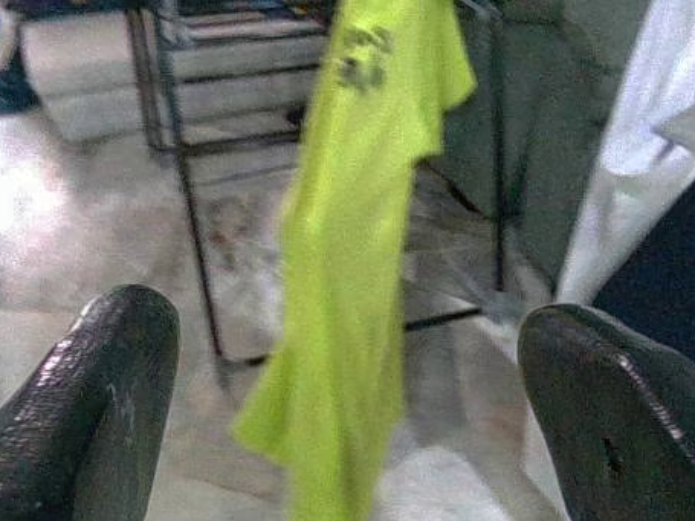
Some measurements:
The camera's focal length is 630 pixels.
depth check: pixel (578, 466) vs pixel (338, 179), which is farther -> pixel (338, 179)
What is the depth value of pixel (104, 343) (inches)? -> around 2.9 in
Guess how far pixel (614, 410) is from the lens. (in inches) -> around 3.0 in
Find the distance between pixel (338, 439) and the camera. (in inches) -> around 17.4 in
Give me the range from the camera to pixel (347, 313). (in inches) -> around 17.4 in
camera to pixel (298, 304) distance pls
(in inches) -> around 15.7 in
